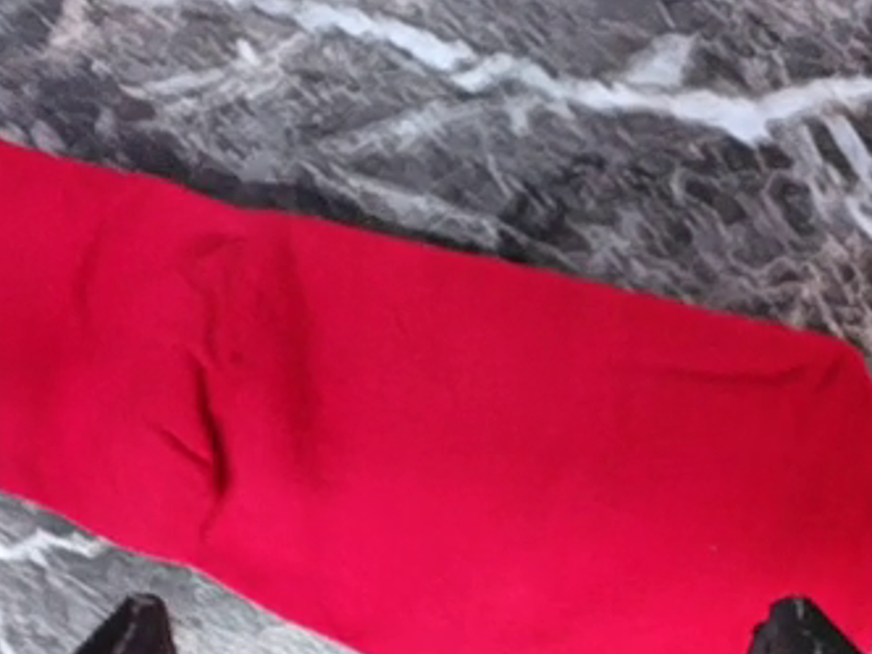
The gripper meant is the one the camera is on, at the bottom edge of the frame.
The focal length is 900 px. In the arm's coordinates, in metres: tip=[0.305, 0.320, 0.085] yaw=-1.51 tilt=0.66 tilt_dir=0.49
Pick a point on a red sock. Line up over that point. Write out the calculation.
Red sock: pixel (542, 489)
Where the gripper would land: (603, 503)
Offset right in the picture ≈ -0.010 m
Offset up in the picture ≈ 0.002 m
Picture right, in the arm's axes = (cos(yaw), sin(yaw)) = (cos(-1.51), sin(-1.51)) = (0.061, -0.998)
Picture up, in the arm's axes = (-sin(yaw), cos(yaw)) = (0.998, 0.061)
Move = offset right * picture right + offset up * picture up = -0.010 * (0.061, -0.998) + 0.002 * (0.998, 0.061) = (0.001, 0.010) m
Goal = tip + move = (0.305, 0.320) + (0.001, 0.010) = (0.306, 0.330) m
Length of the move = sqrt(0.001^2 + 0.010^2) = 0.010 m
Lined up already (within 0.02 m)? 0.010 < 0.02, so yes
